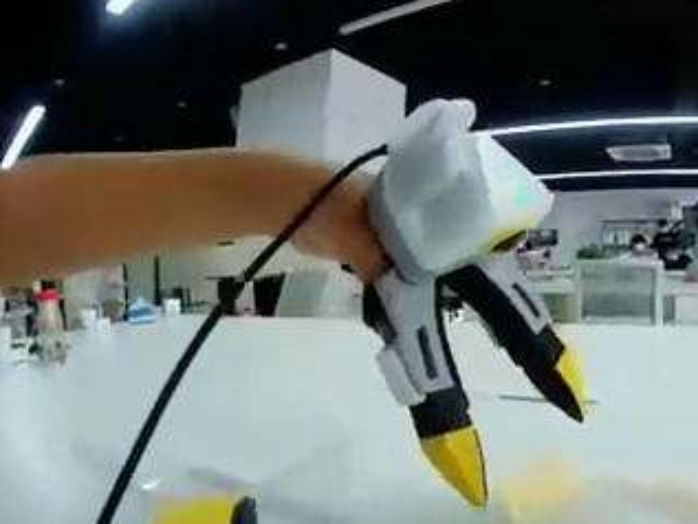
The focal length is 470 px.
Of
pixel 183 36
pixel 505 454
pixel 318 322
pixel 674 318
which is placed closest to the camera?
pixel 505 454

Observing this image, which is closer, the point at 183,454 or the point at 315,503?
the point at 315,503

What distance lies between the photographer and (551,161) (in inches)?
212.93

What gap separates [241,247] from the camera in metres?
3.943

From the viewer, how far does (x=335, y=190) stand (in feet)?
0.848

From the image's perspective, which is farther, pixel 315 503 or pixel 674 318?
pixel 674 318

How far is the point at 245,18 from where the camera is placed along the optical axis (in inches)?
121.40

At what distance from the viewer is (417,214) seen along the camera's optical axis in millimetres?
219

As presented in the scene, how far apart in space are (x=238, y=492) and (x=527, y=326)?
260mm

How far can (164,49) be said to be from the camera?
132.08 inches

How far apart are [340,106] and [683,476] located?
11.284ft

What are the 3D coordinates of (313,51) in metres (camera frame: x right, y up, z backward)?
(-0.404, 1.707, -3.597)

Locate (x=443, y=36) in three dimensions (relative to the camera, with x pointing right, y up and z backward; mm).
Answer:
(608, 1775, -3312)

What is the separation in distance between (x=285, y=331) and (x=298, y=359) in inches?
16.57

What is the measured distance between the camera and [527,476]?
310 millimetres

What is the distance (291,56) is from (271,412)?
3670 mm

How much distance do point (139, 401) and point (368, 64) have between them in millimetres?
3677

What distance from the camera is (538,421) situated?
433mm

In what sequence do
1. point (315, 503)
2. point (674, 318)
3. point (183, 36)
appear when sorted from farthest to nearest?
point (183, 36), point (674, 318), point (315, 503)

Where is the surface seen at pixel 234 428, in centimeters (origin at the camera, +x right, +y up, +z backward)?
(-14.3, -18.2, -50.9)

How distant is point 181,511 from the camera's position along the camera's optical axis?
101mm

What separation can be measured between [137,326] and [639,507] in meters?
1.838

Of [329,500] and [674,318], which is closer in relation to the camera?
[329,500]
